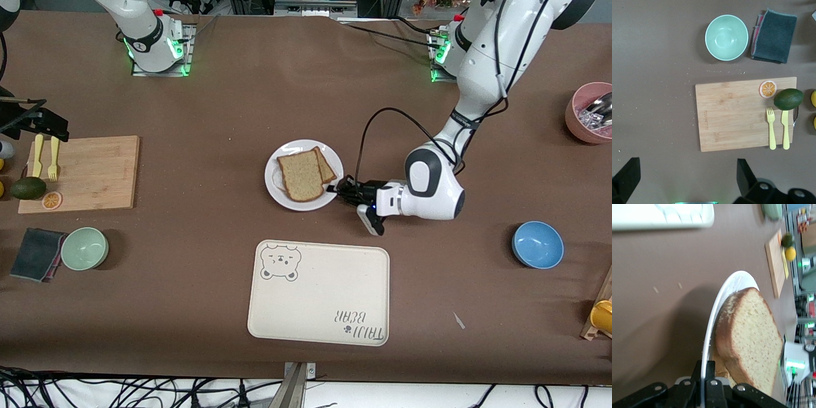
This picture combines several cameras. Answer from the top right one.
What is the Euclidean distance from the gripper fingertips to the board at pixel (734, 114)? Use cm.

That's about 40.3 cm.

